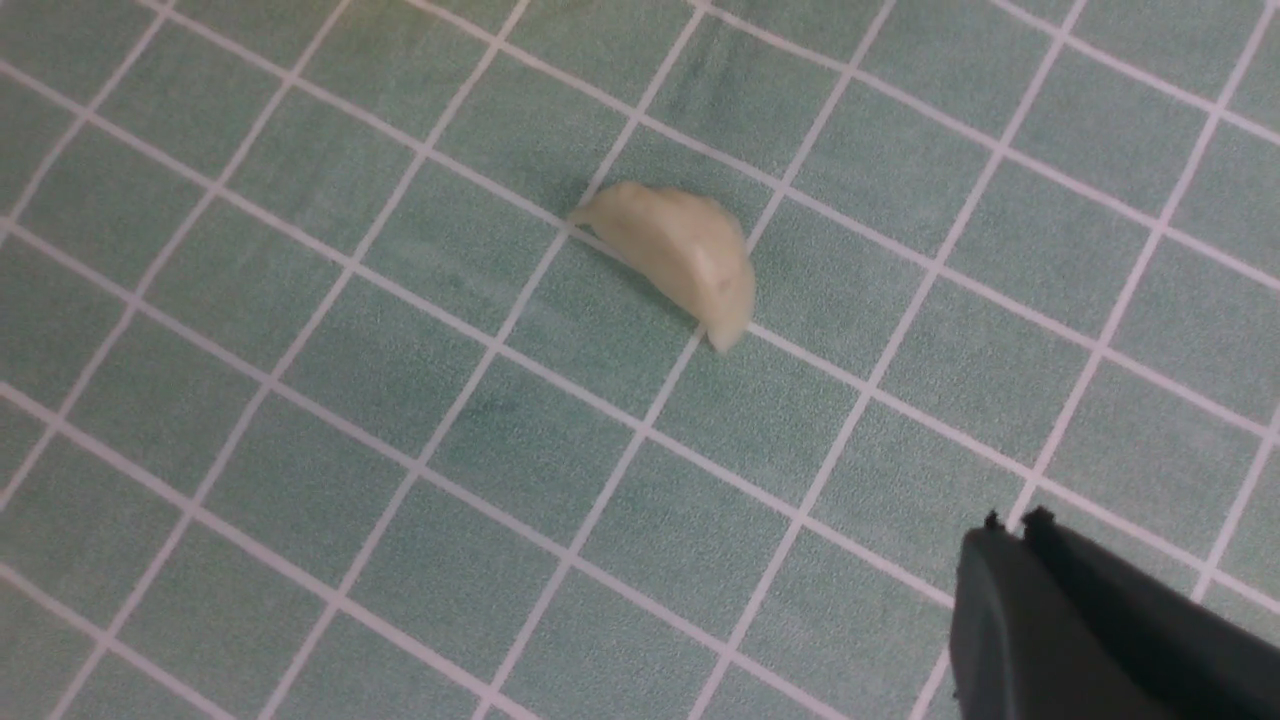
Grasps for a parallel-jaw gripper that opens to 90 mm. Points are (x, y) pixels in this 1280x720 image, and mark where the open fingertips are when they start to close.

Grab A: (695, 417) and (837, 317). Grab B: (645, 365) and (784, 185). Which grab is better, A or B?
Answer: B

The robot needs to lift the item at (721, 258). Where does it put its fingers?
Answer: [[615, 307], [738, 178]]

